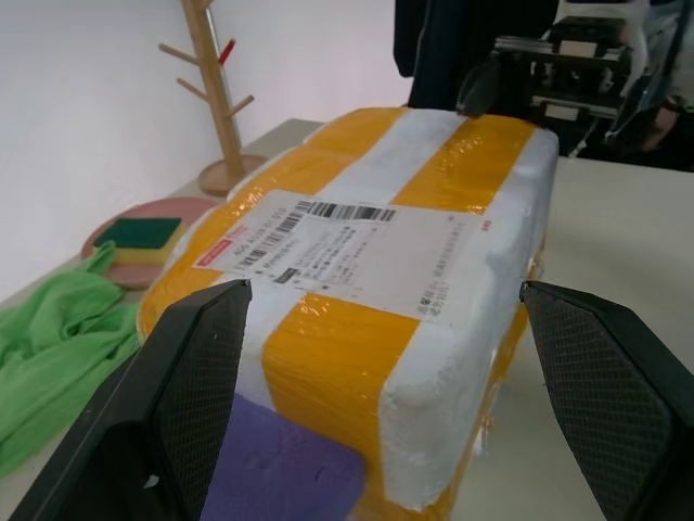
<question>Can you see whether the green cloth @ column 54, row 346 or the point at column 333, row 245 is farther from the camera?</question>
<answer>green cloth @ column 54, row 346</answer>
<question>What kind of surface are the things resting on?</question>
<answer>A pale tabletop.</answer>
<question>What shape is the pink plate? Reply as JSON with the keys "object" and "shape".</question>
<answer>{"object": "pink plate", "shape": "round"}</answer>
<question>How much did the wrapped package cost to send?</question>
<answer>Can't tell from the photo.</answer>
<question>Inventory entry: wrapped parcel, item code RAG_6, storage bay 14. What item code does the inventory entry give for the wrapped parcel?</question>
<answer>RAG_6</answer>
